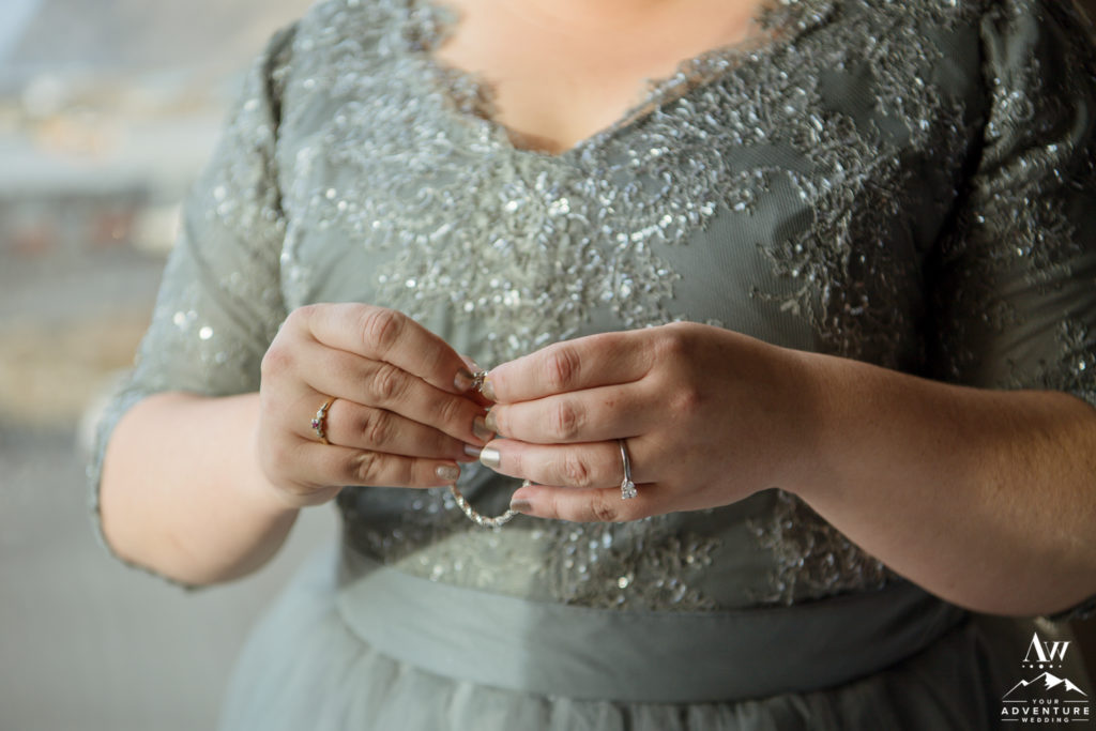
In this picture, how far from the camera is the delicate chain seen at (465,501) (centimeters)?
65.2 cm.
How far are the dress waistband seen at (636,639) and the delicate chain seen at (465,501) from each other (centimeters)?
12.3 cm.
What's the distance from my viewpoint to the dress waistband (centimeters)?
69.3 cm.
